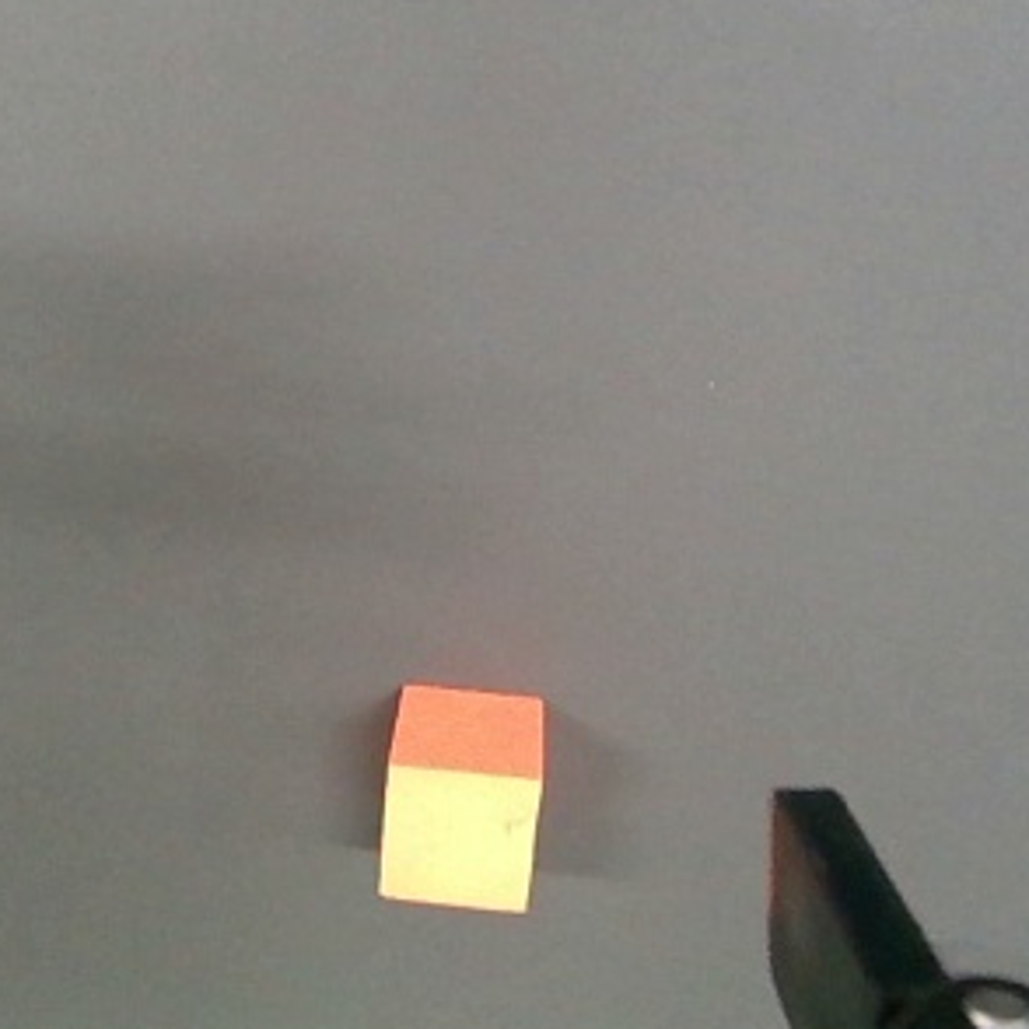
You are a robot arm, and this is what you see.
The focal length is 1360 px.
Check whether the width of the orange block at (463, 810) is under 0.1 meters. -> Yes
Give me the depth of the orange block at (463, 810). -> Approx. 0.533 meters
